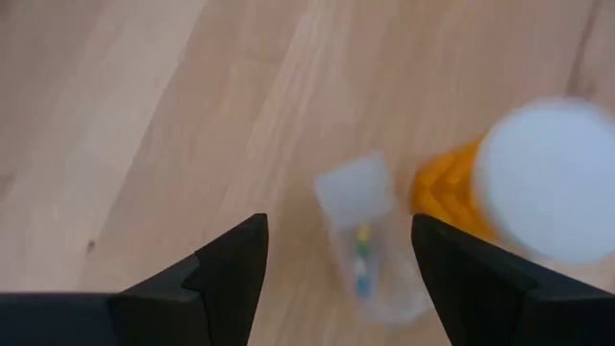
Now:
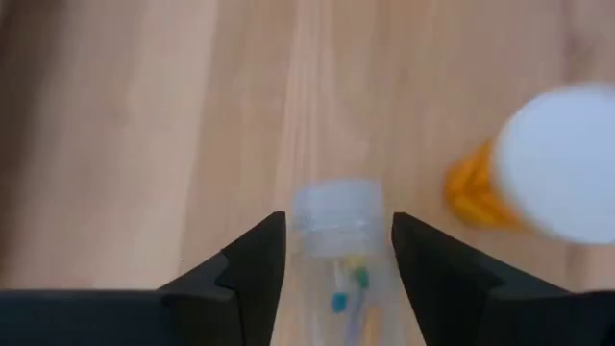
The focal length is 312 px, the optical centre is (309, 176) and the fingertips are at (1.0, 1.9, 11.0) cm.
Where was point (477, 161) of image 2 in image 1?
[453, 159]
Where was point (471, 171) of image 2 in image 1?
[447, 168]
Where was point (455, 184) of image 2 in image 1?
[426, 178]
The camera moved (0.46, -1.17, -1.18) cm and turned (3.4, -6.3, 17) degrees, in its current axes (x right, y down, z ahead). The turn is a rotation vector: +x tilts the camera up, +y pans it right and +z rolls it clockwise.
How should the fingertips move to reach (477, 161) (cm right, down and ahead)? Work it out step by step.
Same point in image 1: (453, 159)
Lens distortion: small
Without the rotation = (453, 159) rotated by (-3.4, 6.3, -17) degrees = (486, 128)
Parallax in y = 128 - 161 = -33 px
Pixels from centre = 128 - 176 = -48 px
Depth = (focal length · move down - pixels from centre · move ahead) / parallax = (312 · (-1.17) - (-48) · (-1.18)) / (-33) = (-365.04 - 56.64) / (-33) = -421.68 / (-33) = 12.8 cm
Right of the camera = (x - centre x) · depth / focal length = (477 - 309) · 12.8 / 312 = 6.9 cm
Down from the camera = (y - centre y) · depth / focal length = (161 - 176) · 12.8 / 312 = -0.6 cm
Offset = (right, down, depth) - fingertips = (6.9, -0.6, 12.8) - (1.0, 1.9, 11.0) = (5.9, -2.5, 1.8) cm
Is that point where the fingertips would close? no
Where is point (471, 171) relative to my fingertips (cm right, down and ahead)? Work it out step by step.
Same point in image 1: (447, 168)
Lens distortion: small
Without the rotation = (447, 168) rotated by (-3.4, 6.3, -17) degrees = (483, 139)
Parallax in y = 139 - 171 = -32 px
Pixels from centre = 139 - 176 = -37 px
Depth = (focal length · move down - pixels from centre · move ahead) / parallax = (312 · (-1.17) - (-37) · (-1.18)) / (-32) = (-365.04 - 43.66) / (-32) = -408.7 / (-32) = 12.8 cm
Right of the camera = (x - centre x) · depth / focal length = (471 - 309) · 12.8 / 312 = 6.6 cm
Down from the camera = (y - centre y) · depth / focal length = (171 - 176) · 12.8 / 312 = -0.2 cm
Offset = (right, down, depth) - fingertips = (6.6, -0.2, 12.8) - (1.0, 1.9, 11.0) = (5.6, -2.1, 1.8) cm
Is that point where the fingertips would close? no
